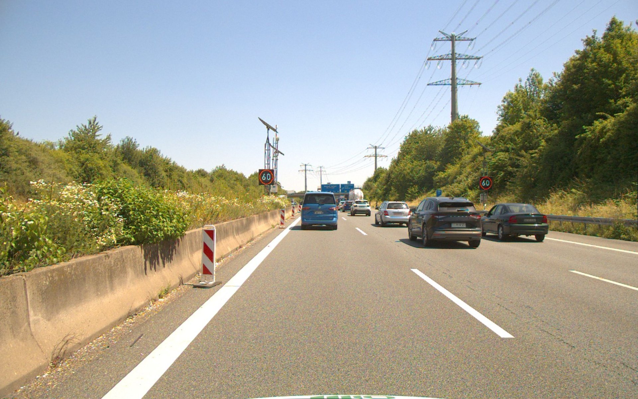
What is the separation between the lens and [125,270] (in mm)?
7050

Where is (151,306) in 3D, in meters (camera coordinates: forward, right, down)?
(7.49, -2.41, 1.47)

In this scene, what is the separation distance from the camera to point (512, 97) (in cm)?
6457

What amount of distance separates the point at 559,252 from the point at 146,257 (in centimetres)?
1222

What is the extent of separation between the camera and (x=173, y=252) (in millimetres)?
9608

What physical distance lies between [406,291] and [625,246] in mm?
12407

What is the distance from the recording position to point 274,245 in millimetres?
17658

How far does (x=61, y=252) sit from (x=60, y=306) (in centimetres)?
66

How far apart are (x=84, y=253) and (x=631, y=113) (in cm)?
3376

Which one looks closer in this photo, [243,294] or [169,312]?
[169,312]

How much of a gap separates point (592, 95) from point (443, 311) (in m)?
38.7

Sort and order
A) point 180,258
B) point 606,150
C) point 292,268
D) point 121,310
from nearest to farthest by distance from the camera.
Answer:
1. point 121,310
2. point 180,258
3. point 292,268
4. point 606,150

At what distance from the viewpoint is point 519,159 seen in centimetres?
4459

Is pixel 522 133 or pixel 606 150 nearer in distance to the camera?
pixel 606 150

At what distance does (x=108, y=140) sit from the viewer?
71.8 m

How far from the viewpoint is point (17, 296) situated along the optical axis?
15.2ft

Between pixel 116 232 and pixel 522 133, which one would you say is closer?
pixel 116 232

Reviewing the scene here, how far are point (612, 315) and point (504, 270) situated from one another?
446cm

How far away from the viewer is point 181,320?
673cm

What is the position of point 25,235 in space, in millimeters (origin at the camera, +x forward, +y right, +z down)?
(5038, -2806, 351)

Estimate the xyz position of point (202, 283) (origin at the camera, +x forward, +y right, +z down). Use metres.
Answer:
(9.35, -2.13, 1.45)

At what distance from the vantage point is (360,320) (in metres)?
6.81

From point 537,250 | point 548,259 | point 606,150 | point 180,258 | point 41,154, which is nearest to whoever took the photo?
point 180,258
